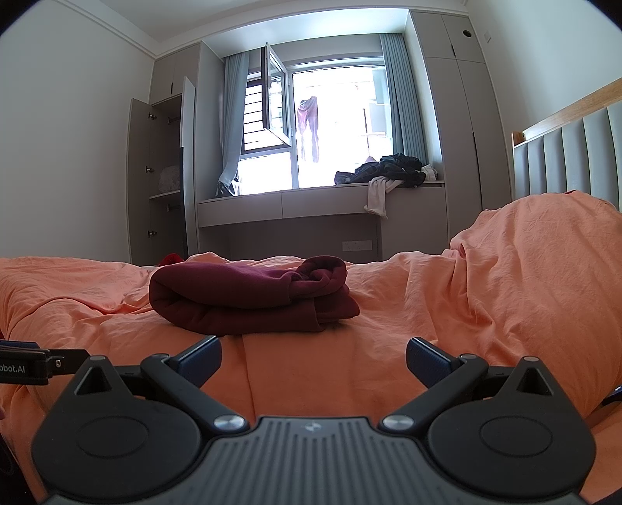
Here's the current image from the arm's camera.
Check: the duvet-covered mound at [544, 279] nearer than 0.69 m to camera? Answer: yes
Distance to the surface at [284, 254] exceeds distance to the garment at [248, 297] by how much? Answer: approx. 2.22 m
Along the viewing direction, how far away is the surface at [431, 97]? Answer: approx. 1.70 m
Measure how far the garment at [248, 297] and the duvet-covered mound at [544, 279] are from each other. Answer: approx. 0.38 m
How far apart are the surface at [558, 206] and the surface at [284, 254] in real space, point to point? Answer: approx. 2.20 m
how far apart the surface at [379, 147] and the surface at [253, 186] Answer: approx. 1.25 m
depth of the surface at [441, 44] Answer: approx. 1.58 m
